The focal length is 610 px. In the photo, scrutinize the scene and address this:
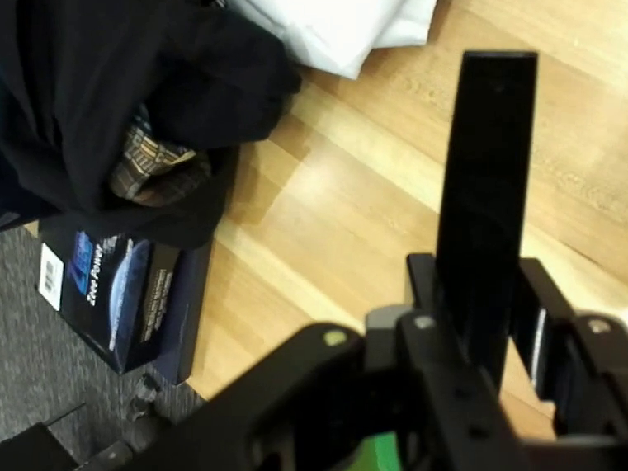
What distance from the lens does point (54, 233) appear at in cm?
53.3

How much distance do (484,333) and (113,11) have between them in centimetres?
27.7

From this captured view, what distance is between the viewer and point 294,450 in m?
0.110

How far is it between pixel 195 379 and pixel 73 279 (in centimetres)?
14.1

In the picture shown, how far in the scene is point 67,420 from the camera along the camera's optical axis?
3747 mm

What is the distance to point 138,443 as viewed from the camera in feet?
9.396

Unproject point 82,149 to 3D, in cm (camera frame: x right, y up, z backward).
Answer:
(-13.4, 5.0, -36.6)

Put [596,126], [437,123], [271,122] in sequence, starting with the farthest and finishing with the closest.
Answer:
[271,122]
[437,123]
[596,126]

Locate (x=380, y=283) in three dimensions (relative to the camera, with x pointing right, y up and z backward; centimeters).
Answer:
(4.3, -3.1, -39.3)

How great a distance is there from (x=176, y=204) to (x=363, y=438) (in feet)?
0.971

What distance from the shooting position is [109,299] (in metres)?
0.504

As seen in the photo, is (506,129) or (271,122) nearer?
(506,129)

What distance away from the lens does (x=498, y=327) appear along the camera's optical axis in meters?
0.152

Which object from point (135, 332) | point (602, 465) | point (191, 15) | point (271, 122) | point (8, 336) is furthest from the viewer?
point (8, 336)

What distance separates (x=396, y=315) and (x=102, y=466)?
2.941 m

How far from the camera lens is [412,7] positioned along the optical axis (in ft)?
0.963

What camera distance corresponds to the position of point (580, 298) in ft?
1.007

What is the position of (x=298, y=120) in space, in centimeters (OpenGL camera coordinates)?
(-1.0, 7.4, -39.2)

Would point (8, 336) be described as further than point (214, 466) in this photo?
Yes

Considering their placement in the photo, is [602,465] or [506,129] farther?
[506,129]

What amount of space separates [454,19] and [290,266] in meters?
0.212

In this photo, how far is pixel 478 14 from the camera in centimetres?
29.5

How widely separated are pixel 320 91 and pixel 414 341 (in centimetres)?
27.9
